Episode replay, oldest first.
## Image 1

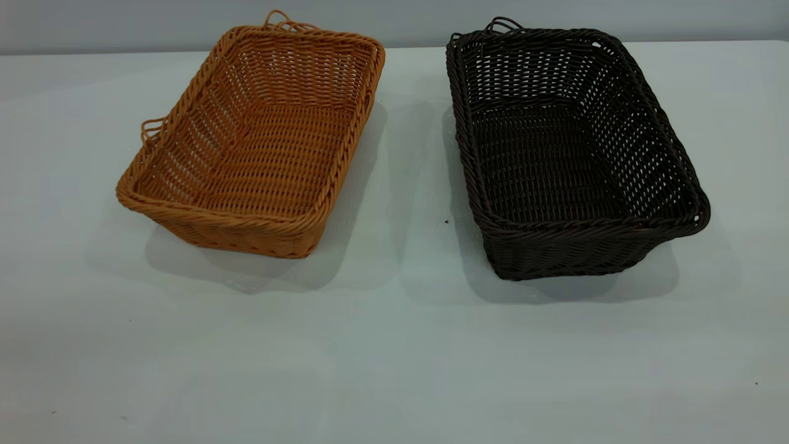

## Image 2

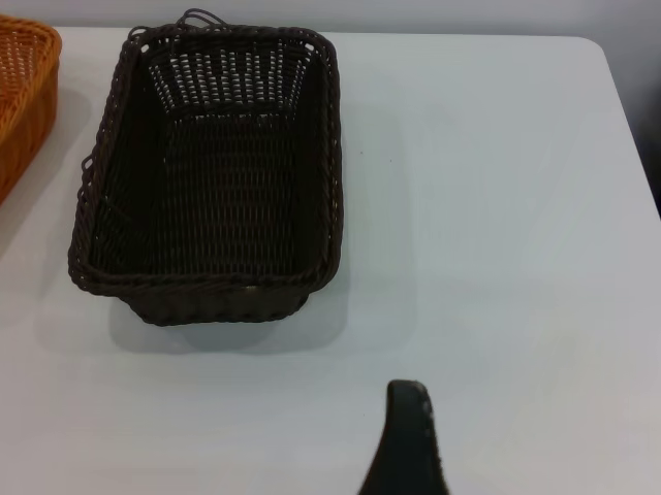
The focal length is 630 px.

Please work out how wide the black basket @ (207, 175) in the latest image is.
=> 21.1 cm
